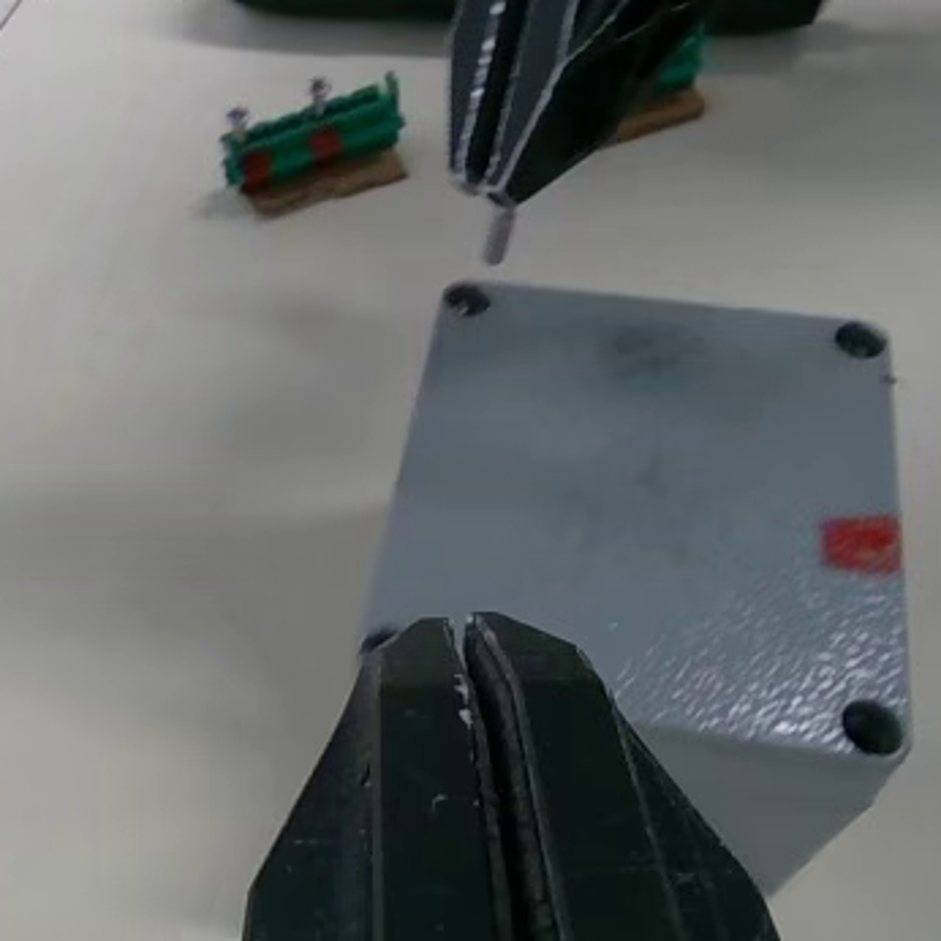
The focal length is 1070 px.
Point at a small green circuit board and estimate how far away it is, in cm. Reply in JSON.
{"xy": [311, 148], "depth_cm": 24.8}
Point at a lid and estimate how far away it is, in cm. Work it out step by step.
Location: (659, 460)
Opposite edges: (401, 478), (899, 547)
Size in pixels = √((899 − 401)² + (547 − 478)²) = 503 px
True size ≈ 6.4 cm
Distance from the camera = focal length × true size / size in pixels = 1070 × 6.4 / 503 = 13.6 cm
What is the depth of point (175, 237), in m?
0.27
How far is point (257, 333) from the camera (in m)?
0.25
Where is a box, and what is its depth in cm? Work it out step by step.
Location: (765, 787)
Opposite edges: (377, 561), (907, 616)
Size in pixels = √((907 − 377)² + (616 − 561)²) = 533 px
True size ≈ 6.5 cm
Distance from the camera = focal length × true size / size in pixels = 1070 × 6.5 / 533 = 13.0 cm
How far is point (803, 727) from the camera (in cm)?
12.1
